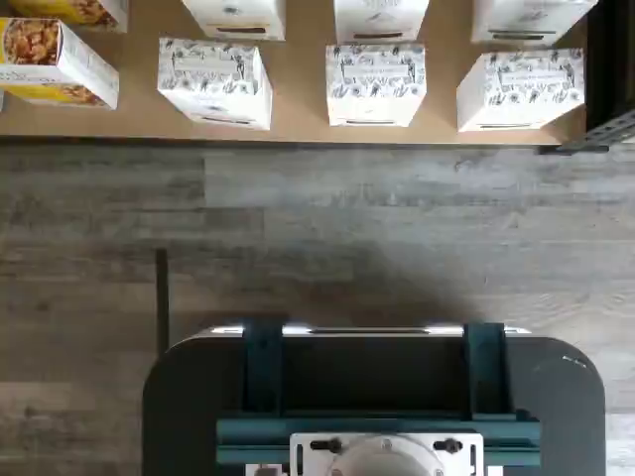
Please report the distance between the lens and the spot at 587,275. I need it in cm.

97.1 cm

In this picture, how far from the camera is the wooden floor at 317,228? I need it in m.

0.984 m

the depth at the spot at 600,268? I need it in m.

0.971 m

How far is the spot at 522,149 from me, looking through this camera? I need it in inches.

38.5 in

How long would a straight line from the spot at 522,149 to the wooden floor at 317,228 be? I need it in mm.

357 mm

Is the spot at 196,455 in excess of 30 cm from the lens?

yes

